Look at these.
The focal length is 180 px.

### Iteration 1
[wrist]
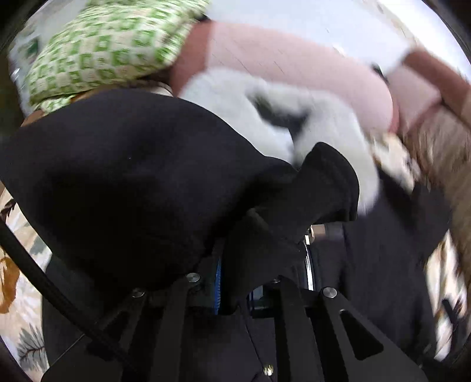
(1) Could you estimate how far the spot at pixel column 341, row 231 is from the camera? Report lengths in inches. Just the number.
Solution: 8.0
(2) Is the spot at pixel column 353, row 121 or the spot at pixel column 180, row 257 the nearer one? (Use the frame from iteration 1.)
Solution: spot at pixel column 180, row 257
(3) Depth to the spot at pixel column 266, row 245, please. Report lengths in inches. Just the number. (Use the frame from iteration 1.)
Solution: 3.5

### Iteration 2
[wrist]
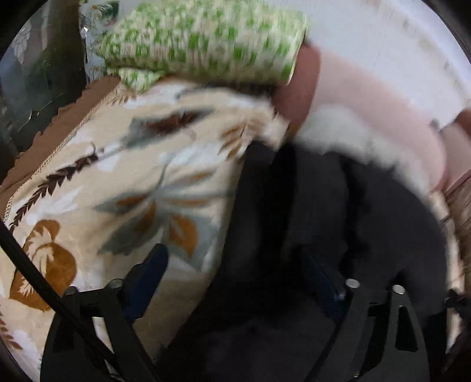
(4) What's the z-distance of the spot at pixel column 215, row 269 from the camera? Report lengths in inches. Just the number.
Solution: 6.2

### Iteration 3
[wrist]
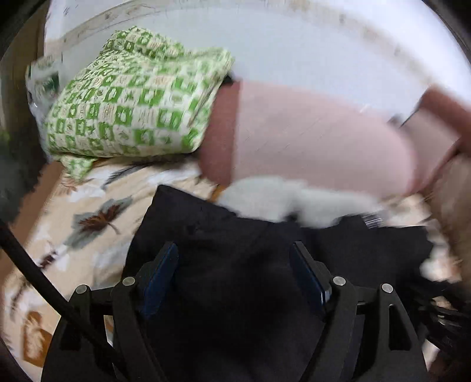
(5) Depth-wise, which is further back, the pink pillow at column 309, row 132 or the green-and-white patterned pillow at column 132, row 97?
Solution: pink pillow
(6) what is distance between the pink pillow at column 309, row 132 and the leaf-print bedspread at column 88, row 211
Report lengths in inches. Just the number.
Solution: 19.4
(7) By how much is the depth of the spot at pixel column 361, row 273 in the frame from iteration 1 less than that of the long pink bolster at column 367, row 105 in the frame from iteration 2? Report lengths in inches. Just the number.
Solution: 5.9
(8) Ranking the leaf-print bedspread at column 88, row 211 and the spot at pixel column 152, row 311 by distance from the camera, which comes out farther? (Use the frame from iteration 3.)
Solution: leaf-print bedspread at column 88, row 211
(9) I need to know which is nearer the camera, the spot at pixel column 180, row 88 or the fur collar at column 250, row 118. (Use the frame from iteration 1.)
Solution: fur collar at column 250, row 118
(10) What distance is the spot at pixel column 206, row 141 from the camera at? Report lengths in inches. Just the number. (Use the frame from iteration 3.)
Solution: 15.5
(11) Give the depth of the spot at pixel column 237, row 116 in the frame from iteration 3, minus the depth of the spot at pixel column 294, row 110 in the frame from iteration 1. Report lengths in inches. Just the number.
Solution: 3.1
